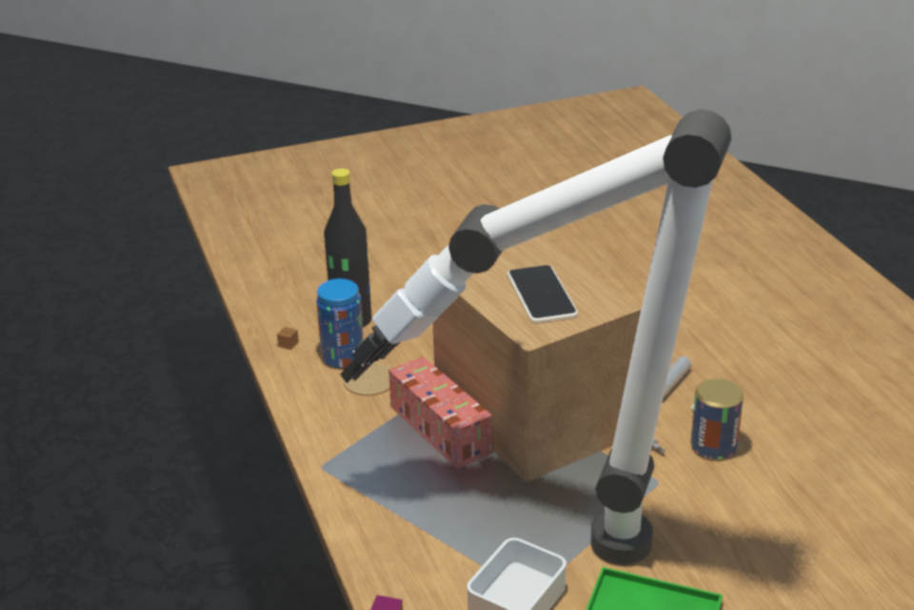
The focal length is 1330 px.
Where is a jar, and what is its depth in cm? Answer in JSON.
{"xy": [339, 321], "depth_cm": 226.3}
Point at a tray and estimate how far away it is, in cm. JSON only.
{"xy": [518, 579], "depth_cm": 187.0}
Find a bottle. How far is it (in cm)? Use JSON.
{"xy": [347, 243], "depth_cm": 232.6}
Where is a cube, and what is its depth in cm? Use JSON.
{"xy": [288, 338], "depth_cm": 236.0}
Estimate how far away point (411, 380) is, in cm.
215.3
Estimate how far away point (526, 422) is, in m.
1.99
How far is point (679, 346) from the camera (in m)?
2.36
